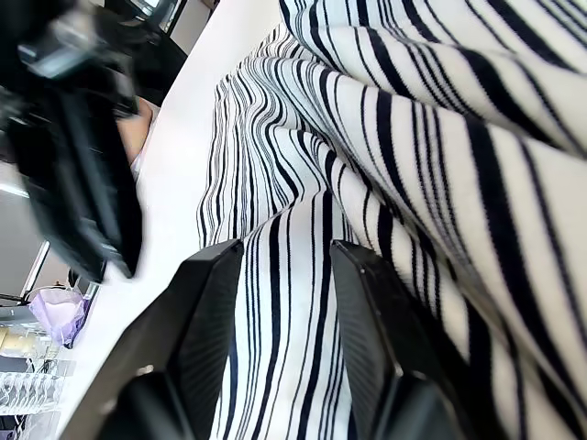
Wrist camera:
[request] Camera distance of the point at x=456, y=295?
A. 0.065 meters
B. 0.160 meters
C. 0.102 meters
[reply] A. 0.065 meters
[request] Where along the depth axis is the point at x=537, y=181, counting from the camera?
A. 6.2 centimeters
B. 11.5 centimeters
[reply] A. 6.2 centimeters
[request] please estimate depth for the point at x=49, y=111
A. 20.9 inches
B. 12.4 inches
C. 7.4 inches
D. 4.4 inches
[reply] D. 4.4 inches
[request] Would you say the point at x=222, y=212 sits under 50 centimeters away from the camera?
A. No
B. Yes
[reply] B. Yes
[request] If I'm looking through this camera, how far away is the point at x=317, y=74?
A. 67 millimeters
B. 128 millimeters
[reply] B. 128 millimeters
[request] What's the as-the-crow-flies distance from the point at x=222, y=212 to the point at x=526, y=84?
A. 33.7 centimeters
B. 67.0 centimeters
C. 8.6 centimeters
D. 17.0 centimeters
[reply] D. 17.0 centimeters
